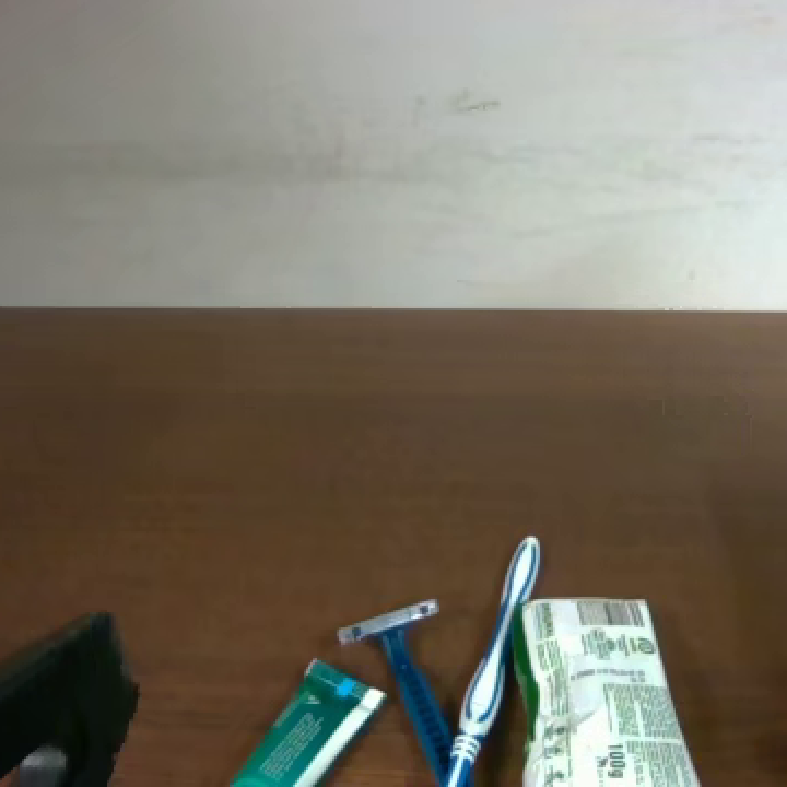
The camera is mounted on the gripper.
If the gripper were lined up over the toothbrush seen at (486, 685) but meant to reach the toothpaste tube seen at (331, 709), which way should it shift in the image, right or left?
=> left
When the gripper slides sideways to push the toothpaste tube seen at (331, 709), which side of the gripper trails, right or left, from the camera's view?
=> right
